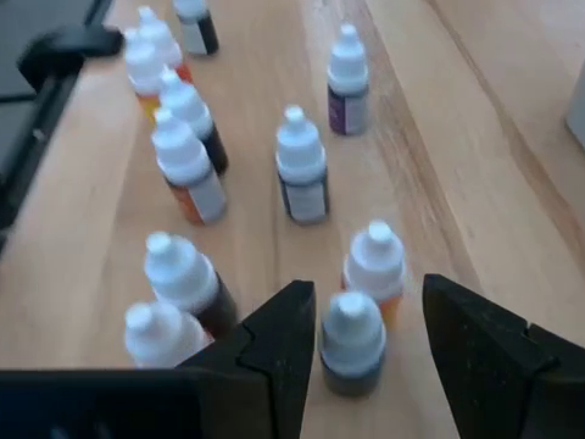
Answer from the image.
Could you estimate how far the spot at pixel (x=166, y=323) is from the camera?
97 millimetres
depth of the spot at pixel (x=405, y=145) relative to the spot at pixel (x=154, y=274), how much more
75 millimetres
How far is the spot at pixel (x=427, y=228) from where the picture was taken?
152 millimetres
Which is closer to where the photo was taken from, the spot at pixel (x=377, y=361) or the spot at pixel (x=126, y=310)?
the spot at pixel (x=377, y=361)
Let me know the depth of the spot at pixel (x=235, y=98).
220 millimetres
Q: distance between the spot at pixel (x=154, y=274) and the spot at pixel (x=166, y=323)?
15 millimetres
